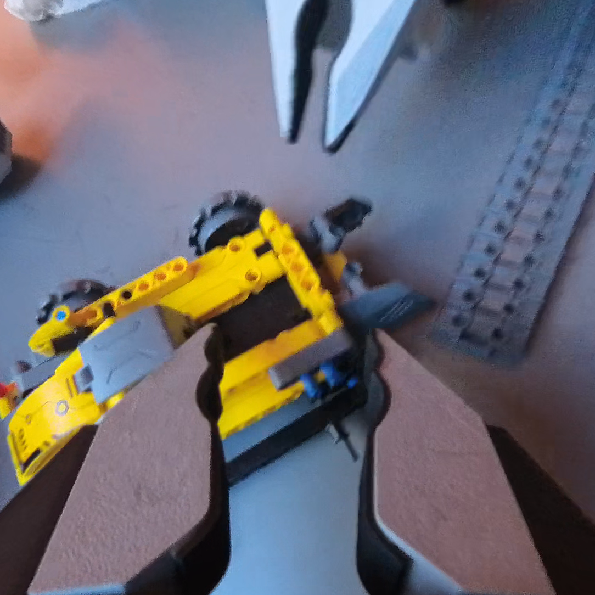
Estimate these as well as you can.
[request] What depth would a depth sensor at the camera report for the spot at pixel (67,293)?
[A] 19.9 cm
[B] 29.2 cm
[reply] [A]
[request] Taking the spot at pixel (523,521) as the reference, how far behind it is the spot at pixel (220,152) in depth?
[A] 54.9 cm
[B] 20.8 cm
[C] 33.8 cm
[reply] [B]
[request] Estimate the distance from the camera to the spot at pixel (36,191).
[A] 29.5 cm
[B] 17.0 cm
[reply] [A]
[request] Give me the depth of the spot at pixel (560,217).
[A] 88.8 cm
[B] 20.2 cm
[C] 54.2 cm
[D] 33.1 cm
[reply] [B]
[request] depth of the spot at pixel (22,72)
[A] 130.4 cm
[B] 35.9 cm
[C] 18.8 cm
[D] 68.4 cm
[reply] [B]
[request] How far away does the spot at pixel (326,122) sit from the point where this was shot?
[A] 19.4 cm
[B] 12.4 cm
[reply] [A]
